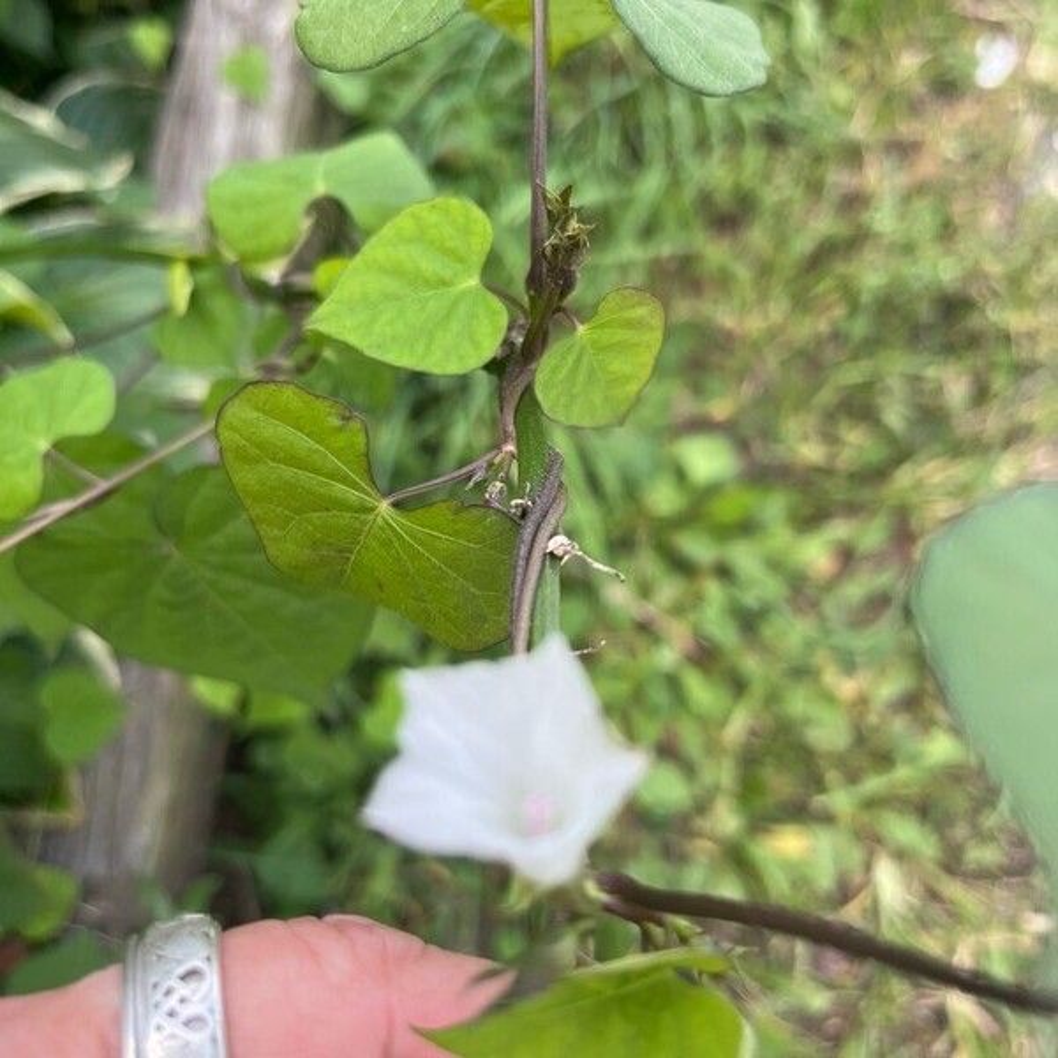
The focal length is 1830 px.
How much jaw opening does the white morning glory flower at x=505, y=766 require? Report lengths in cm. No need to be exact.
2 centimeters

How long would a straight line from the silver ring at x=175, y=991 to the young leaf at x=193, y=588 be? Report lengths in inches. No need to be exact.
2 inches

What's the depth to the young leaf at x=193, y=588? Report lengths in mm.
193 millimeters

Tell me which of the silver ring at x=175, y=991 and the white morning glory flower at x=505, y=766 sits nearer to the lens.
the white morning glory flower

